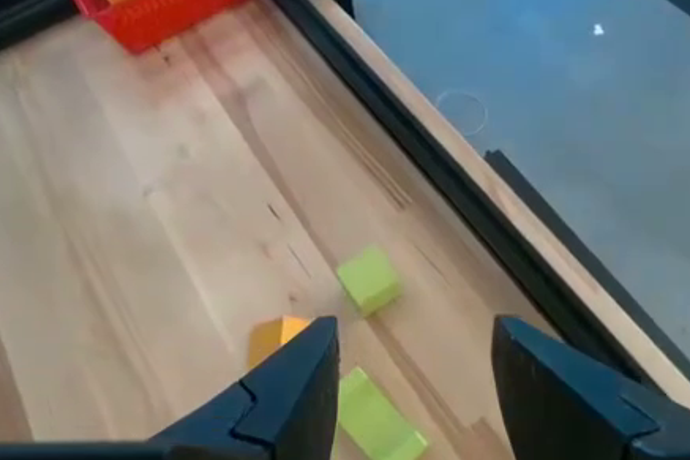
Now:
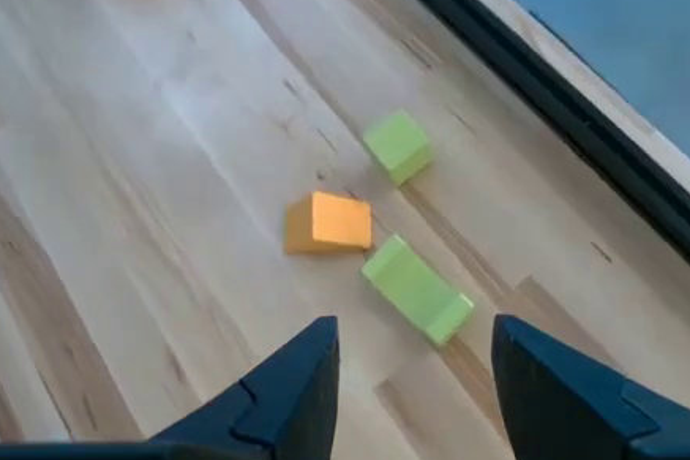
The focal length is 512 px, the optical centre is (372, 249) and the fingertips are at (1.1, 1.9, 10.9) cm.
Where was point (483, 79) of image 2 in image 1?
[452, 225]
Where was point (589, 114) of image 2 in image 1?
[543, 269]
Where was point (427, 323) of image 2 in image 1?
[381, 457]
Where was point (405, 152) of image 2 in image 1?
[374, 286]
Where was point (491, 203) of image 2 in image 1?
[451, 342]
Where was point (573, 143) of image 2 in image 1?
[528, 292]
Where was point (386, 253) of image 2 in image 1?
[348, 384]
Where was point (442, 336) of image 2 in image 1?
out of view
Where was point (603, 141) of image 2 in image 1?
[554, 294]
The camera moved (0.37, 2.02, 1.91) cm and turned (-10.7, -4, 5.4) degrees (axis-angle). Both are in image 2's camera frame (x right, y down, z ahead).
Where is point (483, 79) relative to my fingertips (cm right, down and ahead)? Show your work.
Match in image 1: (452, 225)
Lens distortion: small
With the camera's turn undone = (452, 225) rotated by (10.7, 4, -5.4) degrees = (485, 117)
Shift in y = 117 - 79 = 38 px
Pixels from centre = 117 - 249 = -132 px
Depth = (focal length * move down - pixels from centre * move ahead) / shift = (512 * 2.02 - (-132) * 1.91) / 38 = (1034.24 - (-252.12)) / 38 = 1286.36 / 38 = 33.9 cm
Right of the camera = (x - centre x) * depth / focal length = (483 - 372) * 33.9 / 512 = 7.3 cm
Down from the camera = (y - centre y) * depth / focal length = (79 - 249) * 33.9 / 512 = -11.3 cm
Offset = (right, down, depth) - fingertips = (7.3, -11.3, 33.9) - (1.1, 1.9, 10.9) = (6.2, -13.2, 23.0) cm
Is that point where the fingertips would close? no
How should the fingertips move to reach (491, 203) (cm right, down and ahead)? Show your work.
Match in image 1: (451, 342)
Lens distortion: small
With the camera's turn undone = (451, 342) rotated by (10.7, 4, -5.4) degrees = (491, 237)
Shift in y = 237 - 203 = 34 px
Pixels from centre = 237 - 249 = -12 px
Depth = (focal length * move down - pixels from centre * move ahead) / shift = (512 * 2.02 - (-12) * 1.91) / 34 = (1034.24 - (-22.92)) / 34 = 1057.16 / 34 = 31.1 cm
Right of the camera = (x - centre x) * depth / focal length = (491 - 372) * 31.1 / 512 = 7.2 cm
Down from the camera = (y - centre y) * depth / focal length = (203 - 249) * 31.1 / 512 = -2.8 cm
Offset = (right, down, depth) - fingertips = (7.2, -2.8, 31.1) - (1.1, 1.9, 10.9) = (6.1, -4.7, 20.2) cm
Is that point where the fingertips would close? no
